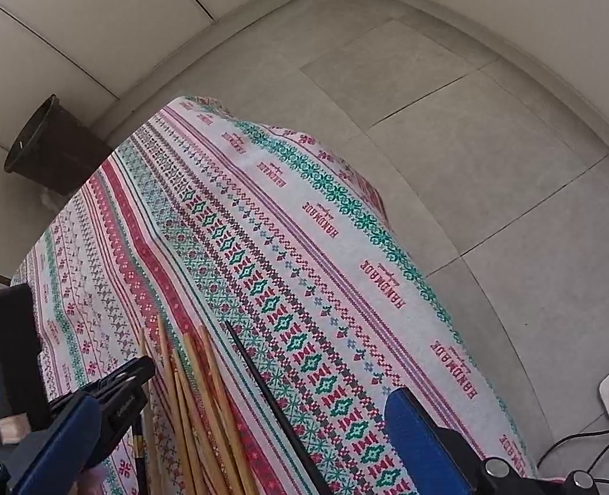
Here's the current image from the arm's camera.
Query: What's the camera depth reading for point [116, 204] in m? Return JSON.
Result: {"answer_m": 0.384}
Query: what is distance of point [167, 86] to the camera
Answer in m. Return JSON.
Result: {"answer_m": 1.047}
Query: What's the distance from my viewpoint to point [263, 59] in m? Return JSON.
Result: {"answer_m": 0.889}
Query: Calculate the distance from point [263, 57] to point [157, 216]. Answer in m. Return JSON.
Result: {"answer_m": 0.755}
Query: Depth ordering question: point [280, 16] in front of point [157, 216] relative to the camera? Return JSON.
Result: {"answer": false}
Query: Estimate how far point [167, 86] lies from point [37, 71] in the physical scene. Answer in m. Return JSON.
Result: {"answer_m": 0.442}
